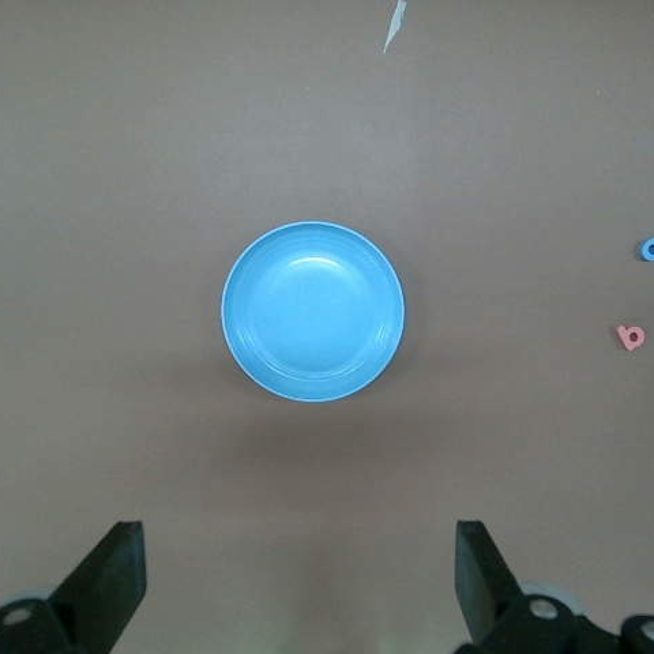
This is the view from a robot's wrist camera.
How far in front of the tool tip does the blue plate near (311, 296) sit along the gripper's axis, ignoring sideways offset, in cm? Answer: 43.0 centimeters
My camera shows the blue plate; should I move up or down in this frame to point straight at it? Answer: up
